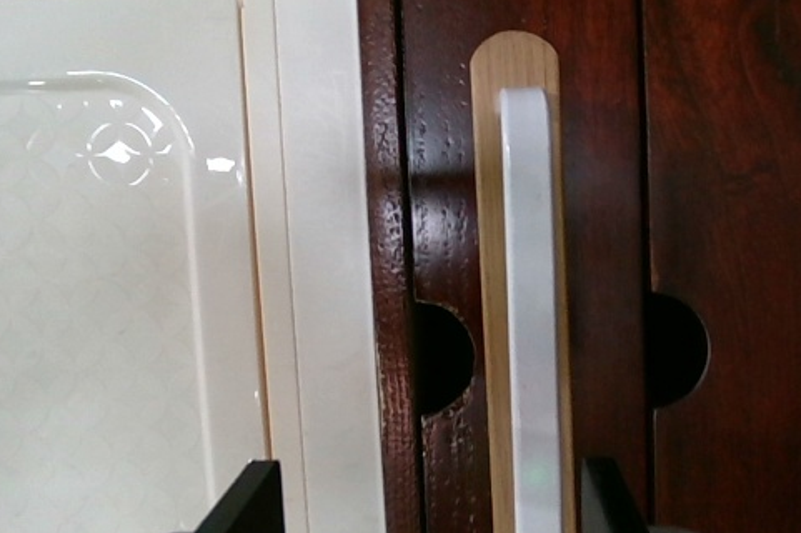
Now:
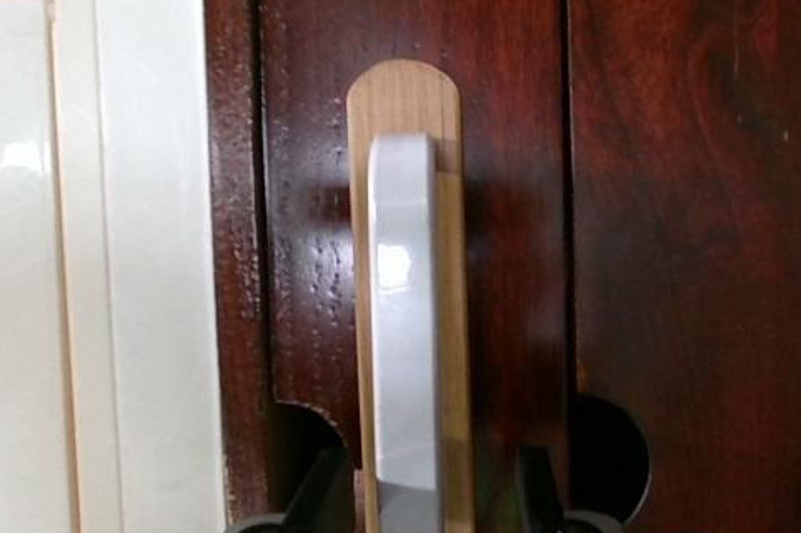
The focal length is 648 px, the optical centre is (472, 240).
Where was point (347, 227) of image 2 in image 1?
[471, 164]
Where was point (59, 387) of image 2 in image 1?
[248, 291]
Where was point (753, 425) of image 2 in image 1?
[790, 317]
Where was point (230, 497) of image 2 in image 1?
[381, 375]
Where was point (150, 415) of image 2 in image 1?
[318, 313]
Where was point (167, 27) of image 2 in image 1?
[329, 10]
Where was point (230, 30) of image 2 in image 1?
[378, 11]
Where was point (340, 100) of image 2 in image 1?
[464, 64]
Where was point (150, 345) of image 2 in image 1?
[317, 258]
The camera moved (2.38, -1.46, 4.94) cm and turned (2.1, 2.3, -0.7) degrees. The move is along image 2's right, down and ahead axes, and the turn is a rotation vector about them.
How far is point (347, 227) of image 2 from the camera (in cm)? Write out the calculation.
In image 1: (471, 164)
Lens distortion: small
Without the rotation = (471, 164) rotated by (-2.1, -2.3, 0.7) degrees = (446, 188)
Disparity in x = 446 - 347 = 99 px
Pixels from centre = 446 - 472 = -26 px
Depth = (focal length × move right - pixels from centre × move ahead) / disparity = (648 × 2.38 - (-26) × 4.94) / 99 = (1542.24 - (-128.44)) / 99 = 1670.68 / 99 = 16.9 cm
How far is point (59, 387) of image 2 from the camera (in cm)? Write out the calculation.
In image 1: (248, 291)
Lens distortion: small
Without the rotation = (248, 291) rotated by (-2.1, -2.3, 0.7) degrees = (217, 313)
Disparity in x = 217 - 59 = 158 px
Pixels from centre = 217 - 472 = -255 px
Depth = (focal length × move right - pixels from centre × move ahead) / disparity = (648 × 2.38 - (-255) × 4.94) / 158 = (1542.24 - (-1259.7)) / 158 = 2801.94 / 158 = 17.7 cm
